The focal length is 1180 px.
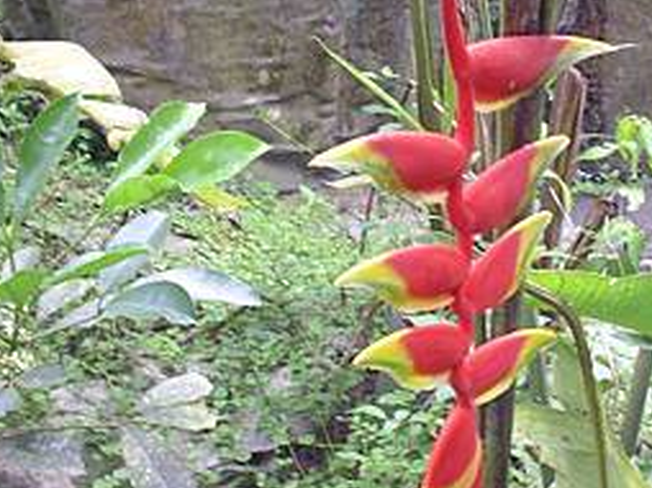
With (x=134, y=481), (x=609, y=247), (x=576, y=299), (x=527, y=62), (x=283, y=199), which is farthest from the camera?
(x=283, y=199)

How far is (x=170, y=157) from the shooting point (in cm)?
125

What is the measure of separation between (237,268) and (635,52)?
1.75 metres

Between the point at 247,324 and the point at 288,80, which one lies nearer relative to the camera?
the point at 247,324

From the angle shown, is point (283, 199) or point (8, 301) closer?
point (8, 301)

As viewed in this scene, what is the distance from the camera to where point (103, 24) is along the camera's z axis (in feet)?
9.03

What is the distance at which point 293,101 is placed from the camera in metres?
2.80

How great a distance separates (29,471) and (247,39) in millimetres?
1788

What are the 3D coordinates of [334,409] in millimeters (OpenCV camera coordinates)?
(13, 205, 1486)

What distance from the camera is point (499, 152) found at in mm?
693

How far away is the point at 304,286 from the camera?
1.71m

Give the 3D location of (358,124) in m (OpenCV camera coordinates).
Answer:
(0.08, -0.28, 2.78)

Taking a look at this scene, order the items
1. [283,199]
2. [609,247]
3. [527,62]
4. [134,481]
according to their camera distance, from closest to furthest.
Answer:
[527,62]
[134,481]
[609,247]
[283,199]

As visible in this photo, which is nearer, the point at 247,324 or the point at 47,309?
the point at 47,309

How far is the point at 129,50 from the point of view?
2.78 m

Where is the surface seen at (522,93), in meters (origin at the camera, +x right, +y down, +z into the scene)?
(0.09, -0.07, 0.53)

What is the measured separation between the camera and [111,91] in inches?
46.4

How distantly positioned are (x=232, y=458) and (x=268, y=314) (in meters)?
0.31

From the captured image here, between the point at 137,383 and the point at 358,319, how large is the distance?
354 mm

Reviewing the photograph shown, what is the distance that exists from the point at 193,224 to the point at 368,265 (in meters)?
1.44

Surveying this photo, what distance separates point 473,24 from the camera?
989 mm

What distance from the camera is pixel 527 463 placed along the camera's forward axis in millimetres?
1302

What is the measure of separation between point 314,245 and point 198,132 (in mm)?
933
